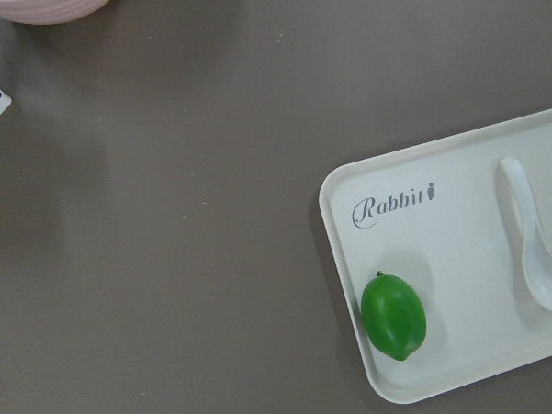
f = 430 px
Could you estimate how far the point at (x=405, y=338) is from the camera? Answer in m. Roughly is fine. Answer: 0.35
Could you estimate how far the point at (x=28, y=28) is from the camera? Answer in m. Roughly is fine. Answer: 0.42
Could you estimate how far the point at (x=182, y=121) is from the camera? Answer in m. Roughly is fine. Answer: 0.41
